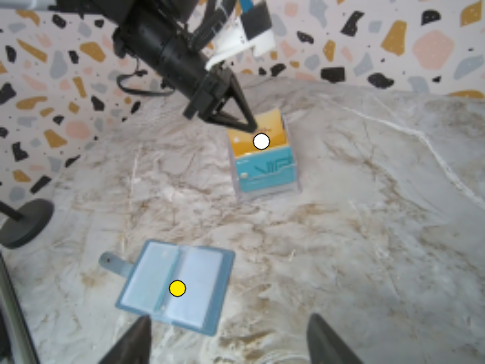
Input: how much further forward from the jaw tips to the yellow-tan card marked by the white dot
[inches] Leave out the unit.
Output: 12.0
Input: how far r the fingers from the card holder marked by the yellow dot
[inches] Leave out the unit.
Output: 9.1
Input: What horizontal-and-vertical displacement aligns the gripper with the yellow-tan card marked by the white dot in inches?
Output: right 2.3; up 0.0
